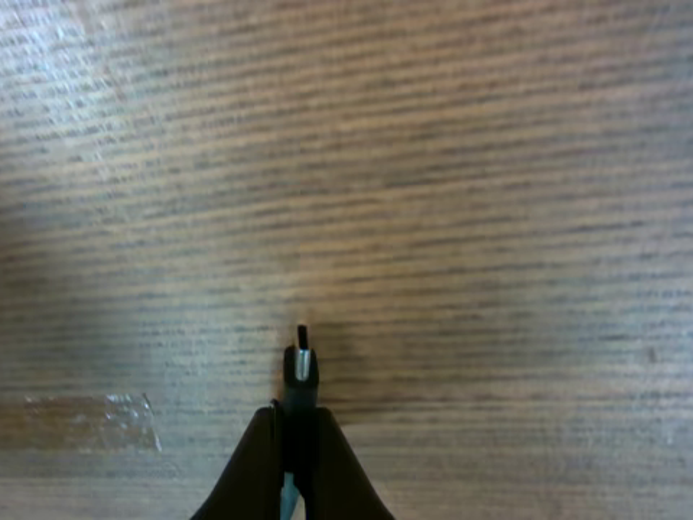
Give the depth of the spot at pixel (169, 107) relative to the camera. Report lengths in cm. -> 7.2 centimeters
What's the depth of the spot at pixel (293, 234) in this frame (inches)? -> 3.2 inches
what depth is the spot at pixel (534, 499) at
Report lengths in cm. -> 10.7 centimeters
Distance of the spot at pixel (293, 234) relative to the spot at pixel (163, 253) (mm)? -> 25 millimeters
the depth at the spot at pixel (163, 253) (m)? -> 0.083 meters
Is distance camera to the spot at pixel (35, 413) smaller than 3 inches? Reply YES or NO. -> NO
